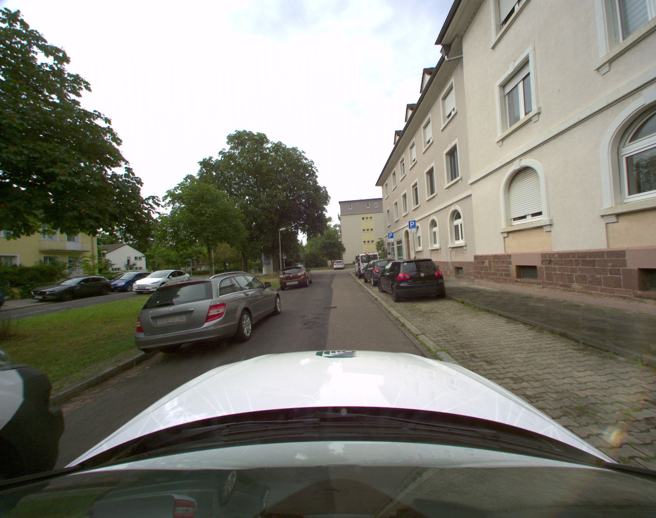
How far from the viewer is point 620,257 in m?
4.84

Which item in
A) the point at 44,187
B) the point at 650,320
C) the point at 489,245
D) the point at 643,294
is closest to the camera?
the point at 650,320

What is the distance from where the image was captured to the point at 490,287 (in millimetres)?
8947

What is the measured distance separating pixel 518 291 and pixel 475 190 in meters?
4.16

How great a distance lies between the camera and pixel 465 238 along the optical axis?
11.1 metres

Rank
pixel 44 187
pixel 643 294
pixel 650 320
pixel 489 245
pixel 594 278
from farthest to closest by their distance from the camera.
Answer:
pixel 489 245 > pixel 594 278 > pixel 44 187 > pixel 643 294 > pixel 650 320

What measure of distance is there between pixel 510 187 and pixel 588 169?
255 cm

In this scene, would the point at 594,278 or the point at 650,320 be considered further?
the point at 594,278

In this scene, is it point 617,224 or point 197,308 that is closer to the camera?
point 197,308

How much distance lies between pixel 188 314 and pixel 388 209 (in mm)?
24156

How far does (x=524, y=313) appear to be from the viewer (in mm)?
5221

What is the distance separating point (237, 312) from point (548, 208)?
803cm

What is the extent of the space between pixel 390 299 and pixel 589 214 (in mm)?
5665

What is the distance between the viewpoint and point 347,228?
2288 inches

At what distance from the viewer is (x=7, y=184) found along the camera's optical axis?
457 cm

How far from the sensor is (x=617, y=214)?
16.1 ft

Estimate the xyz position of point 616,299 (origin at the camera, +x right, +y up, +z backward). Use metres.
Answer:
(5.72, -0.84, -4.95)

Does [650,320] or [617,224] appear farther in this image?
[617,224]

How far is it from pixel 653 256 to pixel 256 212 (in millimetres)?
22186

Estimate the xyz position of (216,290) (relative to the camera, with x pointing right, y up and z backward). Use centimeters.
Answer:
(-211, -59, -447)

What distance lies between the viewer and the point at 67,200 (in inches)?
186

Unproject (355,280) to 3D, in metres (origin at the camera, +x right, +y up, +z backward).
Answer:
(1.73, -1.73, -18.38)

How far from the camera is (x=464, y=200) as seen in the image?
1101cm
